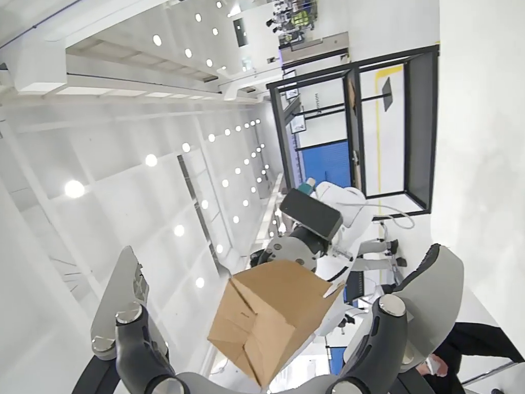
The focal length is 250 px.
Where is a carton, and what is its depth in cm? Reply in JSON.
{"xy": [273, 316], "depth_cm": 21.3}
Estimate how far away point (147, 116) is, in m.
4.02
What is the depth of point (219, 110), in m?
5.72
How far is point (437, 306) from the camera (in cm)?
8.0
